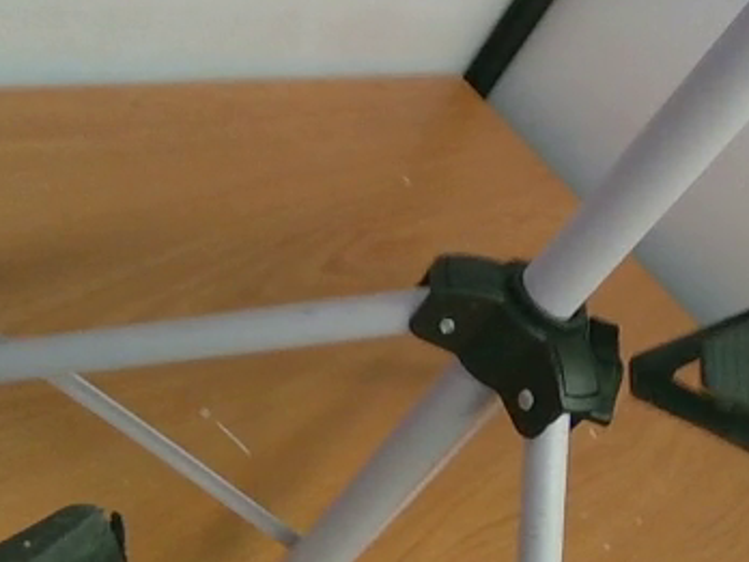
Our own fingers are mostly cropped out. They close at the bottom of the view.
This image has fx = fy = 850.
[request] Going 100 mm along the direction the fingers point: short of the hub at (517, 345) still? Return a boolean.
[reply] true
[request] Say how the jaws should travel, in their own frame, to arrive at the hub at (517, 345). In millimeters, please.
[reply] right: 5 mm; down: 54 mm; forward: 135 mm
